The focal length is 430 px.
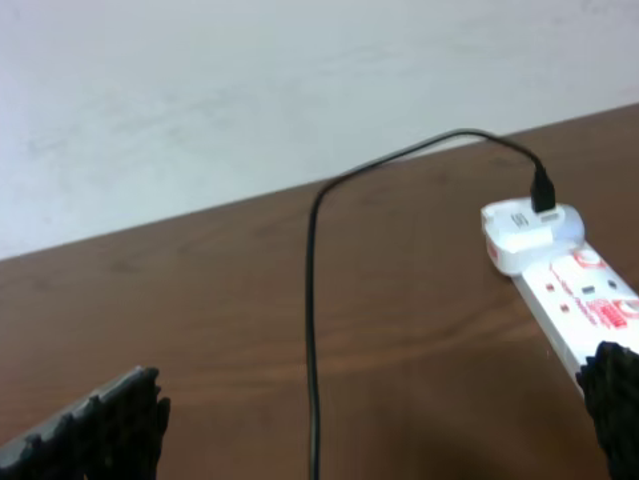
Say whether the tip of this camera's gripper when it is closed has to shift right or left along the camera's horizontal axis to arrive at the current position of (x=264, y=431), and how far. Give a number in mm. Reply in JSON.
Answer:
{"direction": "left", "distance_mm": 46}

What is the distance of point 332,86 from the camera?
55.2cm

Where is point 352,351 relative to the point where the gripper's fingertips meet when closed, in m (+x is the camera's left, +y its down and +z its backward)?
(-0.018, 0.053, -0.244)

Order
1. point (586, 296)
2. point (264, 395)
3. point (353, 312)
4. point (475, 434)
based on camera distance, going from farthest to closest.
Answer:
point (353, 312), point (264, 395), point (586, 296), point (475, 434)

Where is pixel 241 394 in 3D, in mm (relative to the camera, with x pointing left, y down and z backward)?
(59, 118, -337)

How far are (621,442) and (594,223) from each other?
0.366 m

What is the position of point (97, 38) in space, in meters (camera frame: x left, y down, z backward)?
(0.261, -0.239, -0.530)

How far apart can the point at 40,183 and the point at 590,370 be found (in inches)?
27.95

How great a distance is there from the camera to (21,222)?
2.181 feet

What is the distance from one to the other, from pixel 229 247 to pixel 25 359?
0.231 meters

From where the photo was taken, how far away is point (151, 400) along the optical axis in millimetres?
99

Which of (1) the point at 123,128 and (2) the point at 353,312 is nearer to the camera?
(2) the point at 353,312

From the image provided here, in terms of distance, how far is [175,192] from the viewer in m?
0.636

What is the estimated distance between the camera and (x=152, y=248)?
589 millimetres

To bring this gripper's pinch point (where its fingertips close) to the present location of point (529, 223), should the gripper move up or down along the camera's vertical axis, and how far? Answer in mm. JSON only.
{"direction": "up", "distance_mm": 47}

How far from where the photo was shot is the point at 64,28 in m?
0.526

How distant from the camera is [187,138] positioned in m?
0.593

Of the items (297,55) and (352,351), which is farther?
(297,55)

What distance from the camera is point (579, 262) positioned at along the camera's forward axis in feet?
1.010

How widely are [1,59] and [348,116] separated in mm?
421

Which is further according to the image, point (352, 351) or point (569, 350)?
point (352, 351)

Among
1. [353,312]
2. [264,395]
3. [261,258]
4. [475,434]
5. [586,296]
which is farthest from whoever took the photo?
[261,258]

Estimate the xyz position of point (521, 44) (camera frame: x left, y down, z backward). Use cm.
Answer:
(-25.2, -24.4, -51.6)

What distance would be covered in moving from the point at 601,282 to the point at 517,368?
8.7cm

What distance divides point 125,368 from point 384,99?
425 millimetres

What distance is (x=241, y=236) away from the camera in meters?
0.548

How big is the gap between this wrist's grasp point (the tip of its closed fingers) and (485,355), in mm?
234
